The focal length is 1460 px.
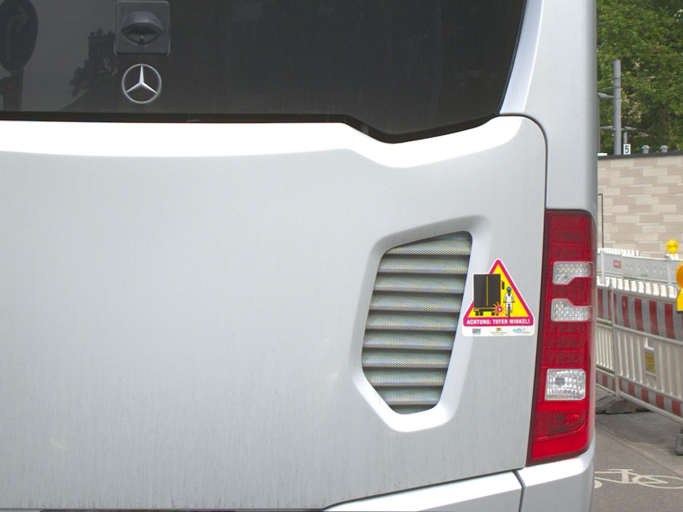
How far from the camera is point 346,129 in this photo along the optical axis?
3796 mm

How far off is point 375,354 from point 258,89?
76 cm

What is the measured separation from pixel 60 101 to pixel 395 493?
134 centimetres

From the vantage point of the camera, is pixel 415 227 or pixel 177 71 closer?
pixel 177 71

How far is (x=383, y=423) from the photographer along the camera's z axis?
3815 millimetres

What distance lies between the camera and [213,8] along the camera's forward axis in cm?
382

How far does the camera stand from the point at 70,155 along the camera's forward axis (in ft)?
12.4

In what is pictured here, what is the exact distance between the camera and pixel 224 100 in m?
3.84

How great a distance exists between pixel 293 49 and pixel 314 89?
12 cm

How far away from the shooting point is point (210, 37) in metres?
3.83

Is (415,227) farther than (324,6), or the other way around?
(415,227)

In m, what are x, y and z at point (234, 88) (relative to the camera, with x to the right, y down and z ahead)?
(-0.28, -0.43, 3.82)

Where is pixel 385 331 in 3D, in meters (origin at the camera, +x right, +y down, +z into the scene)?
(0.12, 0.20, 3.85)

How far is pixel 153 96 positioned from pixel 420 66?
70 cm

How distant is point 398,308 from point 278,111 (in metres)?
0.60

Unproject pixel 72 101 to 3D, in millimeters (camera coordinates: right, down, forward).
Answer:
(-701, -400, 3804)

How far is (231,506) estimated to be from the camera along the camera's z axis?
3.81m

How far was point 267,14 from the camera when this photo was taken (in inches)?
150

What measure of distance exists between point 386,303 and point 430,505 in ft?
1.78

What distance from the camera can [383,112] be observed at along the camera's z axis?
3.79 metres
